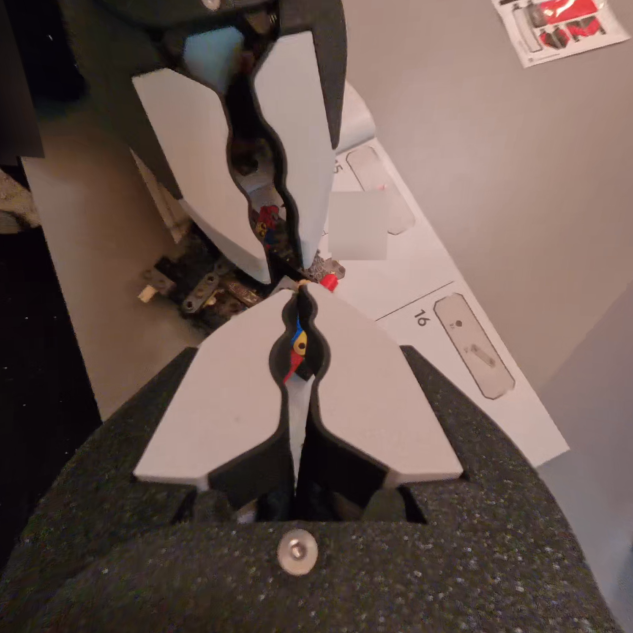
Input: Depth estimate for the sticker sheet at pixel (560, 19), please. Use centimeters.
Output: 22 cm
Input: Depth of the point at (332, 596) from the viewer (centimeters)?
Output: 5 cm
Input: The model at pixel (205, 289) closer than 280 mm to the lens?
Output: Yep
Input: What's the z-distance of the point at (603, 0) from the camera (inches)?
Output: 9 in
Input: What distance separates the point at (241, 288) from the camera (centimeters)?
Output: 17 cm
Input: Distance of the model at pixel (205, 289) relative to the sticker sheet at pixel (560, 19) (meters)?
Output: 0.27 m
